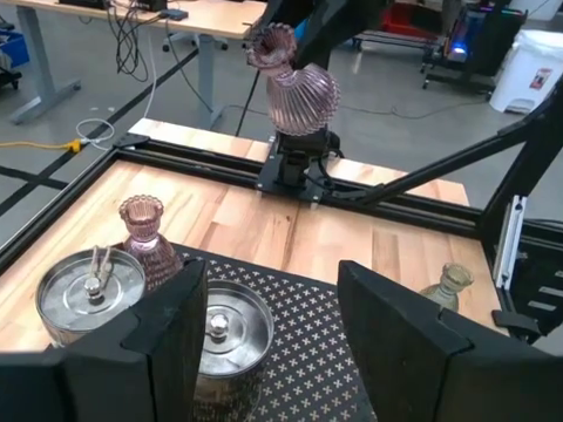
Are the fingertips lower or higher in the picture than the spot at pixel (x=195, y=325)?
Higher.
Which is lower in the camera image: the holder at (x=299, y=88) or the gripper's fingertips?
The gripper's fingertips.
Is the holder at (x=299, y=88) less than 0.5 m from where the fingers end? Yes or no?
Yes.
